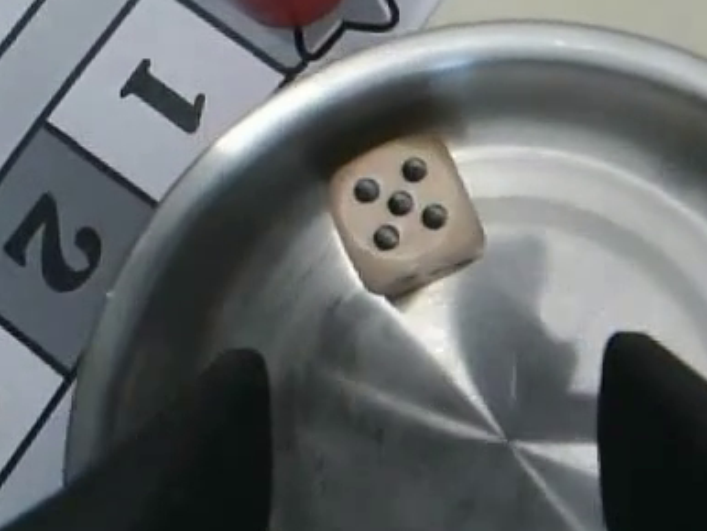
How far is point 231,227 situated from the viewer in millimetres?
202

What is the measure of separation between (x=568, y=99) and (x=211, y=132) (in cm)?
9.1

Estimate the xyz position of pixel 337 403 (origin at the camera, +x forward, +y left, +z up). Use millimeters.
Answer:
(225, 4, -34)

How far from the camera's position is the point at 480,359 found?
0.728ft

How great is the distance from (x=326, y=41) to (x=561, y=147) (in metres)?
0.066

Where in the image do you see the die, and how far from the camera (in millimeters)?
(403, 213), 198 millimeters

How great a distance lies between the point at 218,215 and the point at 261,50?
0.198ft

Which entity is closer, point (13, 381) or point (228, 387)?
point (228, 387)

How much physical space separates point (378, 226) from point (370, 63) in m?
0.035

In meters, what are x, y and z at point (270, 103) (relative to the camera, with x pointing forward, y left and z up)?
(0.187, 0.017, 0.034)

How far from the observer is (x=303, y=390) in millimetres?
226

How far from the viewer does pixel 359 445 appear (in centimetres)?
22.4

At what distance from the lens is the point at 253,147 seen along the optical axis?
18.7cm

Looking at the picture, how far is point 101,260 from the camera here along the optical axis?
0.767 ft

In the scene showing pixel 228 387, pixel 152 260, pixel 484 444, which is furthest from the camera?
pixel 484 444

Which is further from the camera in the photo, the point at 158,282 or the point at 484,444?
the point at 484,444

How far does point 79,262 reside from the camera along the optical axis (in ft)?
0.769

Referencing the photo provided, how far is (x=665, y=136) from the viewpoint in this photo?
202 mm
